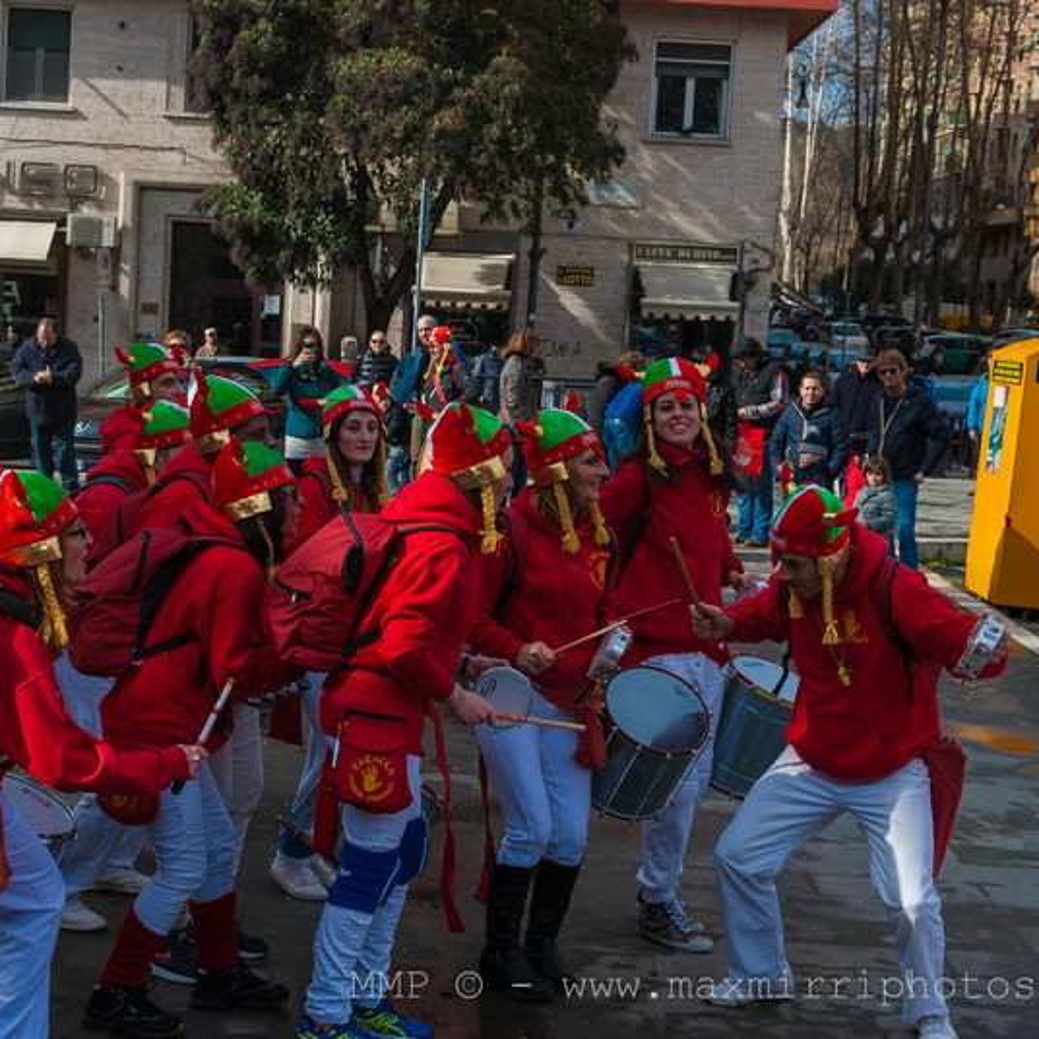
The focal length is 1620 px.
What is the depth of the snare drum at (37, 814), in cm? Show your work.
Edge pixels: (12, 772), (69, 843)
Real span ≈ 27.4 cm
Span in the image = √((69 - 12)² + (843 - 772)²) = 91 px
Distance from the camera = focal length · real span / span in the image = 1620 · 27.4 / 91 = 487.8 cm
